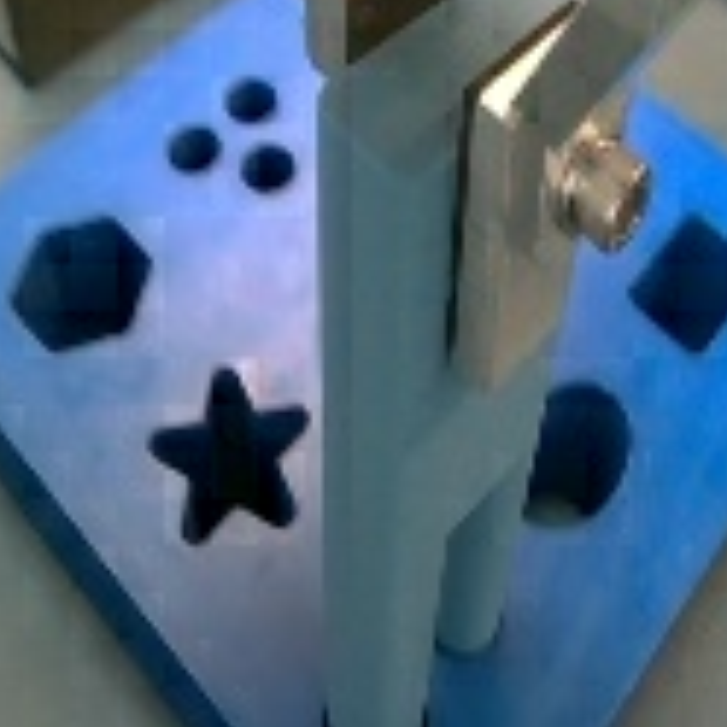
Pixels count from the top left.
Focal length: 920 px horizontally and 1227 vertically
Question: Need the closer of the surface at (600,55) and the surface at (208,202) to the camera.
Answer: surface at (600,55)

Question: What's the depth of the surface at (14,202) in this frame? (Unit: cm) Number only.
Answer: 30.3

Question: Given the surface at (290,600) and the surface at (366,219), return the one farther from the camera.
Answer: surface at (290,600)

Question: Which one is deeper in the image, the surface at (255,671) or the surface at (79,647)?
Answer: surface at (79,647)

